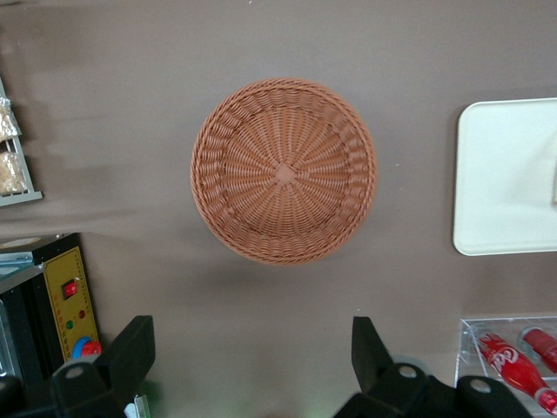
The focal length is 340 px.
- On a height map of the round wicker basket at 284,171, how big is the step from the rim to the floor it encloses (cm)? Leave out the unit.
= 4.3
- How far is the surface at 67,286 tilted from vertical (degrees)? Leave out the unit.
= 1
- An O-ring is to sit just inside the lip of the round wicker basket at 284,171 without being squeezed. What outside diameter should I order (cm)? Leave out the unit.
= 27.4
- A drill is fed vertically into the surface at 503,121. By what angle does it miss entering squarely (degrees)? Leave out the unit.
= 1
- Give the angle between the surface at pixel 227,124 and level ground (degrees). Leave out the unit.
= 53
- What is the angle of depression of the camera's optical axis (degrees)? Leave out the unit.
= 80
